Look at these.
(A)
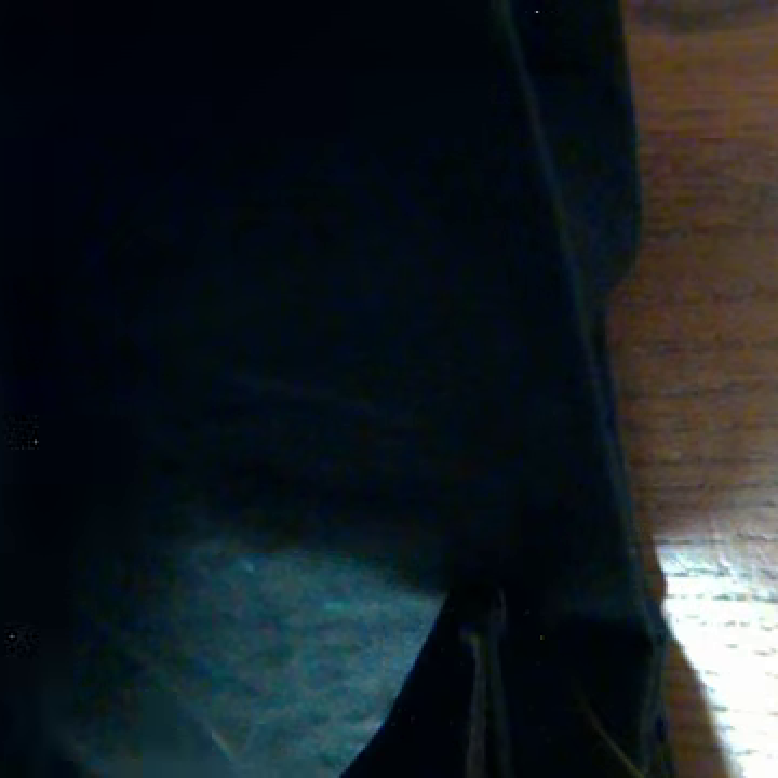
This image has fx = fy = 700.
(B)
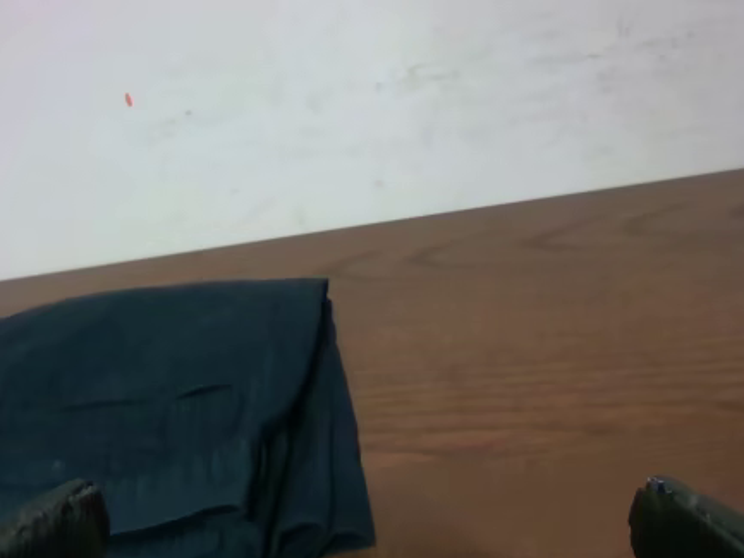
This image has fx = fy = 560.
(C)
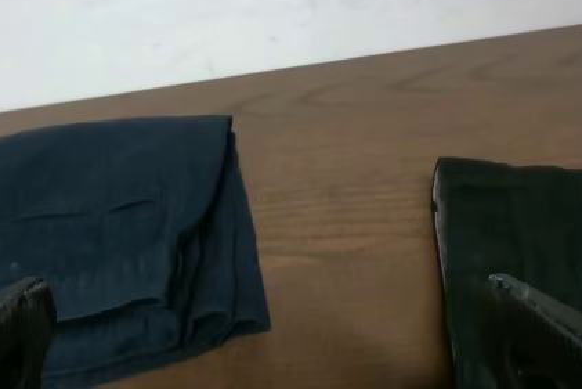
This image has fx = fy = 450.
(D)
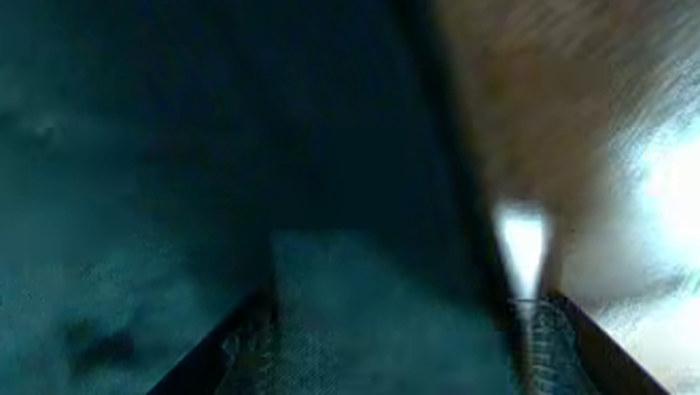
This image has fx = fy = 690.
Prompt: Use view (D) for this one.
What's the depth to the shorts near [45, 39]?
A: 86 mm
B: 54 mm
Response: A

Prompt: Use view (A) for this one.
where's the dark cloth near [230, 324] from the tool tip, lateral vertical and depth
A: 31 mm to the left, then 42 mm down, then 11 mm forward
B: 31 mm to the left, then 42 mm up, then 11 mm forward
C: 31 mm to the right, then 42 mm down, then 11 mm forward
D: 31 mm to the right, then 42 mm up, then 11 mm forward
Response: B

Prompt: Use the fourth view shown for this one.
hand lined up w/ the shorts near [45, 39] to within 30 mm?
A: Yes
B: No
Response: B

